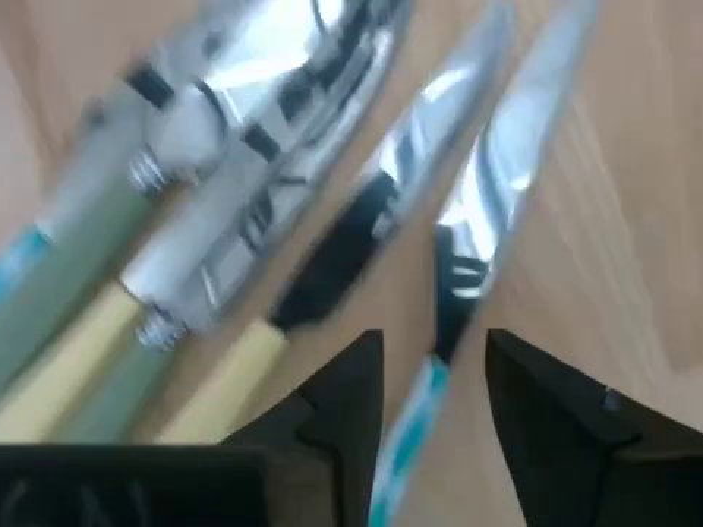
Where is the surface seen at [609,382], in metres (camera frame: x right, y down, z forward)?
(0.070, 0.033, 0.124)

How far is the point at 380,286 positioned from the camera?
126 mm

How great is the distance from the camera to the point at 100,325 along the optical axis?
0.131 m

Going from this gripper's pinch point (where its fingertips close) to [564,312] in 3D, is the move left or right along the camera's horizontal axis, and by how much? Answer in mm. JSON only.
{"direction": "right", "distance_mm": 39}

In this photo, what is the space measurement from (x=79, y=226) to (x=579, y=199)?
13.2cm

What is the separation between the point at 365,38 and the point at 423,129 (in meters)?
0.028

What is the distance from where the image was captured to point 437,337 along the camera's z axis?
0.127 metres

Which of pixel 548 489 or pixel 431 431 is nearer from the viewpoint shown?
pixel 548 489

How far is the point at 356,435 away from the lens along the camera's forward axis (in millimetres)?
68

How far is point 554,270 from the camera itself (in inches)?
4.85

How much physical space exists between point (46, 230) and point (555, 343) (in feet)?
0.455

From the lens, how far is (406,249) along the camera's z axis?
4.90 inches

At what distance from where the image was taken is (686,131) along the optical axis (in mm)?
117

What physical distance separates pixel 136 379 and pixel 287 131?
7.8 cm

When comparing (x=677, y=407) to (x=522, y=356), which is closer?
(x=522, y=356)

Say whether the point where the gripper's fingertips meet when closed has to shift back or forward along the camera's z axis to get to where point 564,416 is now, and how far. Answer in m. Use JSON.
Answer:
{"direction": "back", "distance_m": 0.042}

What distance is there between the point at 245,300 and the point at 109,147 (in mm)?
54

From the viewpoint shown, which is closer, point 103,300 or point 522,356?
point 522,356

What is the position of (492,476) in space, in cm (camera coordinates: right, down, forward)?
(3.9, 5.9, 12.8)

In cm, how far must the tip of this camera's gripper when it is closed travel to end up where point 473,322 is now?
2.3

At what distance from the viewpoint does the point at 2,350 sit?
0.132 meters

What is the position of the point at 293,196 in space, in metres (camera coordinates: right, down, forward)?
(-0.015, -0.018, 0.127)

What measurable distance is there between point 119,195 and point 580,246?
0.123m

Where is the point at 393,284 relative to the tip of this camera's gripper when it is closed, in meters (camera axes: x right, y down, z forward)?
(-0.008, -0.014, 0.018)

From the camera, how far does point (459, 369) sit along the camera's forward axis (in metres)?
0.127
